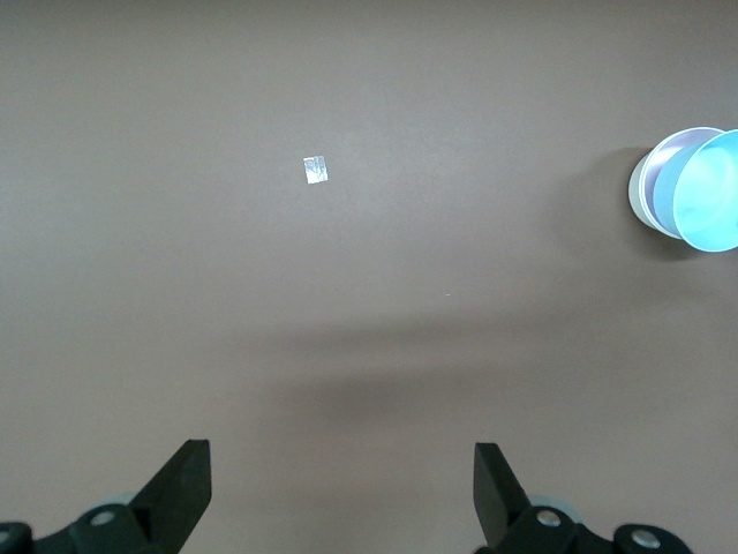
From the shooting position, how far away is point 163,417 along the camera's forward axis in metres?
0.581

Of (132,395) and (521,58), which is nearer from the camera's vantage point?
(521,58)

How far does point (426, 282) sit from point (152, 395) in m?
0.382

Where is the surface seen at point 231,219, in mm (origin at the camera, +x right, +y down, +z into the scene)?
(-171, -75, 541)

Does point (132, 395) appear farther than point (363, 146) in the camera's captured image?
Yes

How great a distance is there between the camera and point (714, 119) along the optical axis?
50.8 cm

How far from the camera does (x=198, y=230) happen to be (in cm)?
54.4

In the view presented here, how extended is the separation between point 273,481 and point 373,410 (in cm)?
16.7

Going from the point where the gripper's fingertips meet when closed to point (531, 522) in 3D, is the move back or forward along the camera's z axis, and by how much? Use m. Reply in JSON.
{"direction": "back", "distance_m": 0.061}

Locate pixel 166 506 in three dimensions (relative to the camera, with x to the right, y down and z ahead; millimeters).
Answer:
(-55, 60, 118)

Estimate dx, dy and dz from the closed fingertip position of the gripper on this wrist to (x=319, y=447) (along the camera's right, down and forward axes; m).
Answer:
(-0.058, 0.153, 0.417)

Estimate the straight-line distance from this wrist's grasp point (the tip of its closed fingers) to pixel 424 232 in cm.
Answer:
39.9

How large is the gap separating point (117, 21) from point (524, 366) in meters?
0.635

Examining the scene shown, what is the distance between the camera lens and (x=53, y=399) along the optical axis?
582 millimetres

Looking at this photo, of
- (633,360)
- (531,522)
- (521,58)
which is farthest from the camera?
(633,360)

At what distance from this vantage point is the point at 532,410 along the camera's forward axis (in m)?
0.565

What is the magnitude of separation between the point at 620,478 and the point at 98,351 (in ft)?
2.278

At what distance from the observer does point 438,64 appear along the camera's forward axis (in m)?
0.509

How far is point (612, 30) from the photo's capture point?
0.497 meters

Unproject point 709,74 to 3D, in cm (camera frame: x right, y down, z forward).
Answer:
(37.9, -23.3, 49.9)

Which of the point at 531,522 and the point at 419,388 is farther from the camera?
the point at 419,388

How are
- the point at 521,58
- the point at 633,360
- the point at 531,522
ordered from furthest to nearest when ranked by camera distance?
the point at 633,360
the point at 521,58
the point at 531,522

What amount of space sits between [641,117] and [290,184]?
415 millimetres

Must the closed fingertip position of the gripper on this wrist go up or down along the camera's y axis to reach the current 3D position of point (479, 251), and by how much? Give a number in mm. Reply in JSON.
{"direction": "up", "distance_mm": 99}

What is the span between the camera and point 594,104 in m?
0.509

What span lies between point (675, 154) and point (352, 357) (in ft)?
1.415

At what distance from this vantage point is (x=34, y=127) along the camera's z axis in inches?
20.93
